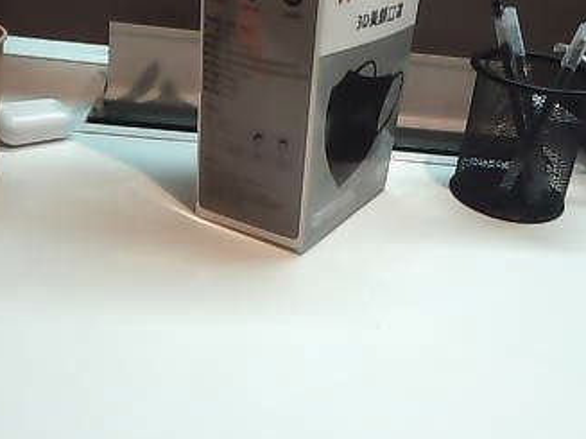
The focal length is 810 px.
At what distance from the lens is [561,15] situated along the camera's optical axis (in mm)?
714

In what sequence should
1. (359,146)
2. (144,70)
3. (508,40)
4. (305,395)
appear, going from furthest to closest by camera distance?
(144,70)
(508,40)
(359,146)
(305,395)

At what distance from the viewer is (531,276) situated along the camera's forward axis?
0.49m

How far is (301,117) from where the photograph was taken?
0.45 meters

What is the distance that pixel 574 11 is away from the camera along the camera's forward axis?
0.71 metres

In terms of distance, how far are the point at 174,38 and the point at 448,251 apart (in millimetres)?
324

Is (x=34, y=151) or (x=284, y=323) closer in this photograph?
(x=284, y=323)

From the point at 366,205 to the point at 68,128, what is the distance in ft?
0.74

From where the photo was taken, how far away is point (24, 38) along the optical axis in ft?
2.38

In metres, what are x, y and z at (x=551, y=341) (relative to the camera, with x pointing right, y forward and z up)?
(0.138, 0.438, -0.065)

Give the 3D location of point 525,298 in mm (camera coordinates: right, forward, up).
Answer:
(135, 472, -46)

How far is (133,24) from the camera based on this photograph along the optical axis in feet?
2.27

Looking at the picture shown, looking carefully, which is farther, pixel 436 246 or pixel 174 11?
pixel 174 11

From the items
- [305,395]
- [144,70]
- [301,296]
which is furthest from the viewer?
[144,70]

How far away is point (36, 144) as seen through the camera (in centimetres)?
58.6

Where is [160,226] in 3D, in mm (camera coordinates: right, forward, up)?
(-81, 502, -4)

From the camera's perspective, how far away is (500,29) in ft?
1.88

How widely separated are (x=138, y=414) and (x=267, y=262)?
0.14m

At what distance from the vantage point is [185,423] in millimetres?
360

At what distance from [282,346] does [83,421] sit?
0.336 feet

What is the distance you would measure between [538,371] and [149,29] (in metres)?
0.45

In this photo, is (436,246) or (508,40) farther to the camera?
(508,40)

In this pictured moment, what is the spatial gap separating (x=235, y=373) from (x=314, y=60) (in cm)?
16.8
